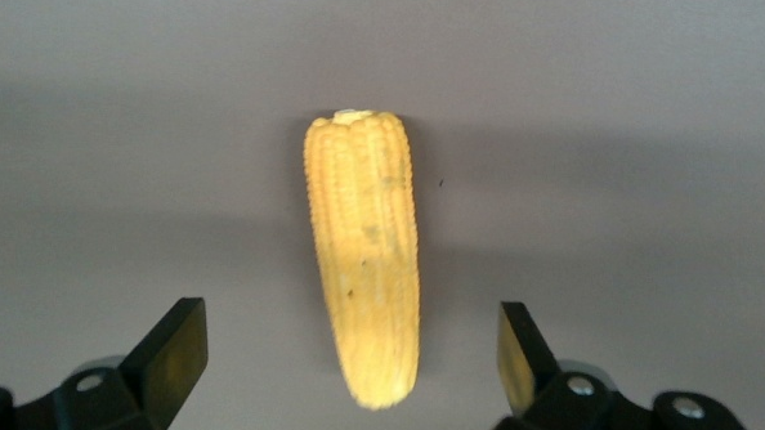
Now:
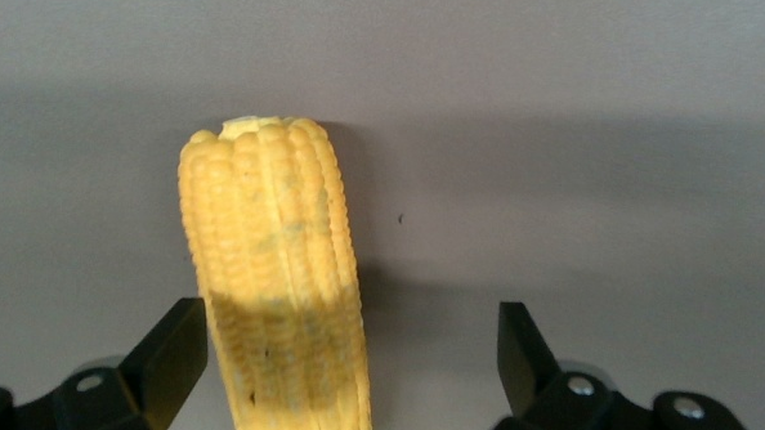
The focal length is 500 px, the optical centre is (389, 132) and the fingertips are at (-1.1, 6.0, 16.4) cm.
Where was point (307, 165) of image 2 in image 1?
[393, 142]
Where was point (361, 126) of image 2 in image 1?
[417, 119]
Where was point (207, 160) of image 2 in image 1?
[333, 136]
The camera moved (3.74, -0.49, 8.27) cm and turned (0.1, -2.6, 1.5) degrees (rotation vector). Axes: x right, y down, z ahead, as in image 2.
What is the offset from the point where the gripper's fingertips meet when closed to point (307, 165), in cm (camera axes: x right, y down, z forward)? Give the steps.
Same point in image 1: (393, 142)
Lens distortion: small
Corrected for the turn = (393, 142) rotated by (-0.1, 2.6, -1.5) degrees = (416, 142)
Parallax in x = 416 - 307 = 109 px
Pixels from centre = 416 - 389 = 27 px
Depth = (focal length * move right - pixels from centre * move ahead) / parallax = (500 * 3.74 - 27 * 8.27) / 109 = (1870 - 223.29) / 109 = 1646.71 / 109 = 15.1 cm
Right of the camera = (x - centre x) * depth / focal length = (307 - 389) * 15.1 / 500 = -2.5 cm
Down from the camera = (y - centre y) * depth / focal length = (165 - 132) * 15.1 / 500 = 1.0 cm
From the fingertips = (right, down, depth) - fingertips = (-2.5, 1.0, 15.1) - (-1.1, 6.0, 16.4) = (-1.4, -5.0, -1.3) cm
Between the fingers? no
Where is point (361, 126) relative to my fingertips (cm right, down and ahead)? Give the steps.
Same point in image 1: (417, 119)
Lens distortion: small
Corrected for the turn = (417, 119) rotated by (-0.1, 2.6, -1.5) degrees = (439, 119)
Parallax in x = 439 - 361 = 78 px
Pixels from centre = 439 - 389 = 50 px
Depth = (focal length * move right - pixels from centre * move ahead) / parallax = (500 * 3.74 - 50 * 8.27) / 78 = (1870 - 413.5) / 78 = 1456.5 / 78 = 18.7 cm
Right of the camera = (x - centre x) * depth / focal length = (361 - 389) * 18.7 / 500 = -1.0 cm
Down from the camera = (y - centre y) * depth / focal length = (126 - 132) * 18.7 / 500 = -0.2 cm
From the fingertips = (right, down, depth) - fingertips = (-1.0, -0.2, 18.7) - (-1.1, 6.0, 16.4) = (0.1, -6.2, 2.3) cm
Between the fingers? no
